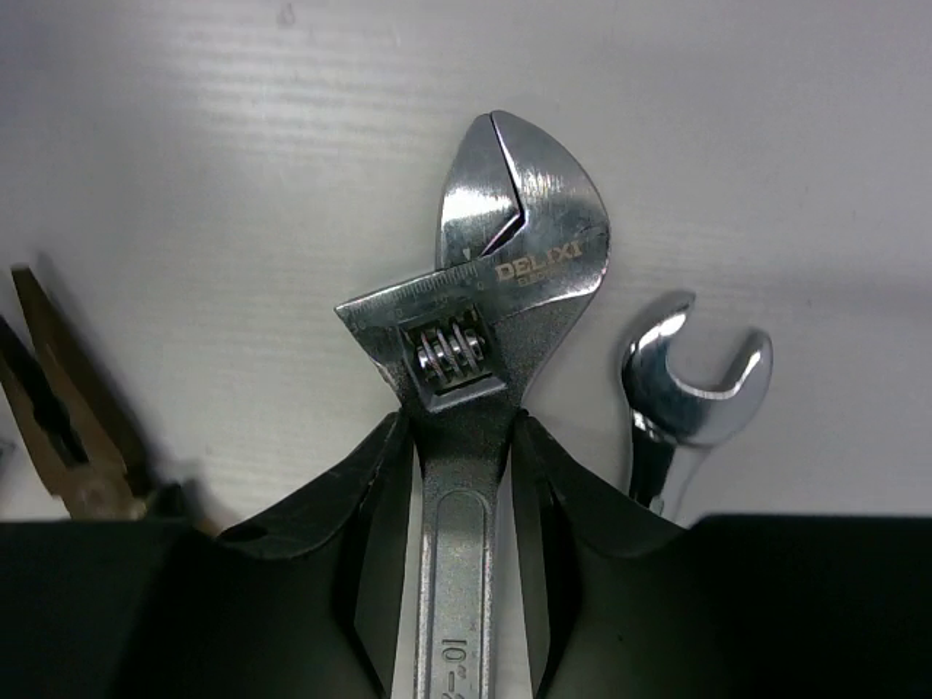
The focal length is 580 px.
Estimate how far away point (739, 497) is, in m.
0.154
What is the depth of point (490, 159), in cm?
12.7
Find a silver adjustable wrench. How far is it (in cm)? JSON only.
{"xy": [460, 335], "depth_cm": 13.2}
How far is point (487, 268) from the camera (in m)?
0.129
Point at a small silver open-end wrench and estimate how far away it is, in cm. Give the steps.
Position in the image: (680, 421)
Endpoints: (619, 373), (732, 434)
Apparent size = √((732 - 619)² + (434 - 373)²) = 128 px
Physical size ≈ 3.4 cm
Distance from the camera = focal length · physical size / apparent size = 580 · 3.4 / 128 = 15.4 cm
